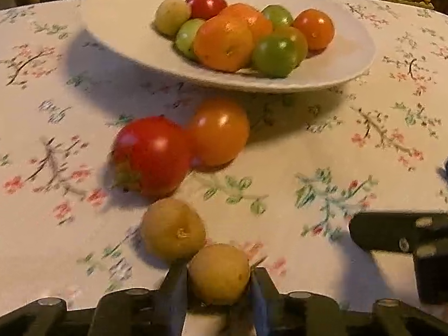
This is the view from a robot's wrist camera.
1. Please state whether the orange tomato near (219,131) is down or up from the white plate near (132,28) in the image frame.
down
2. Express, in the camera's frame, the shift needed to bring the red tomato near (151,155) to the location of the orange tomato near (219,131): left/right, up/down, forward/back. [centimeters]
3.0 to the right, then 1.3 up, then 2.4 forward
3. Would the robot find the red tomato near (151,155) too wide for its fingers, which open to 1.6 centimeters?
Yes
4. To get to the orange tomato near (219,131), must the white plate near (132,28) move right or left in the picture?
right
